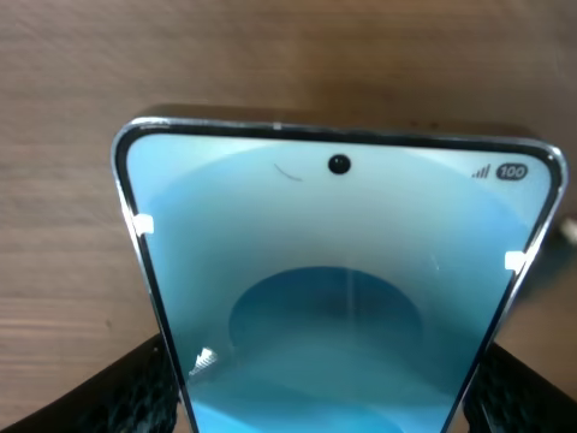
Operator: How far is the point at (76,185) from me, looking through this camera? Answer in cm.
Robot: 14.0 cm
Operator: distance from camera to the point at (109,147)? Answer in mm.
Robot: 130 mm
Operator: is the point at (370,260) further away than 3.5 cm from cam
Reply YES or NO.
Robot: YES
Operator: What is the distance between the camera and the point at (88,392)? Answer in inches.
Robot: 2.6 in
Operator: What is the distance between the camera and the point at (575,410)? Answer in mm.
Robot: 56 mm
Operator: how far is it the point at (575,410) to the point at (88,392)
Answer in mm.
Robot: 78 mm
